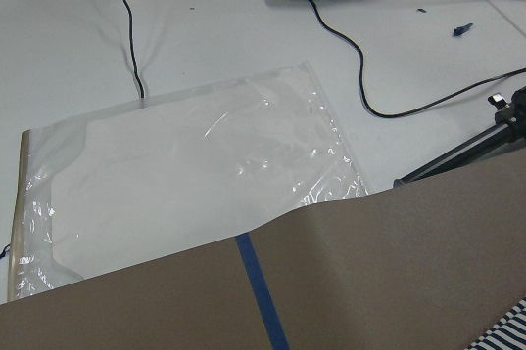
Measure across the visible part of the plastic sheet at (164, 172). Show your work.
Real size: about 37.4 cm
Endpoints: (14, 217), (334, 123)
Size in pixels = sqrt((334 - 14)^2 + (217 - 123)^2) = 334 px
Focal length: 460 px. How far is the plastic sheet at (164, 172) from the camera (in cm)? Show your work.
Depth = focal length * real size / size in pixels = 460 * 37.4 / 334 = 51.5 cm
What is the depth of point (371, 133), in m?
0.51
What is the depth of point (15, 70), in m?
0.65
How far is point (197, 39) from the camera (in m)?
0.63
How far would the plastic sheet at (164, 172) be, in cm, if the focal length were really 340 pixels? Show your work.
Depth = focal length * real size / size in pixels = 340 * 37.4 / 334 = 38.1 cm
